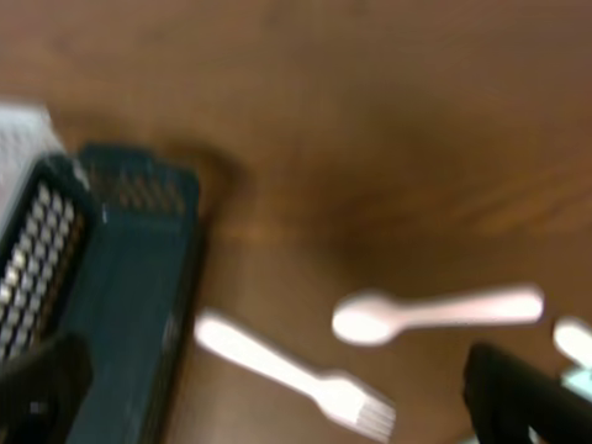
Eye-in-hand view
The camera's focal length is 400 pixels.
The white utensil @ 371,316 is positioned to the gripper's right.
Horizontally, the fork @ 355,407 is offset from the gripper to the right.
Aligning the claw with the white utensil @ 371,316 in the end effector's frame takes 3 inches right and 5 inches down.
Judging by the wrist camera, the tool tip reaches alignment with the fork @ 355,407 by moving down.
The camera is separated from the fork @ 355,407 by 11 inches.
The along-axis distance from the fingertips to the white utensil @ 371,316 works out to 7 inches.
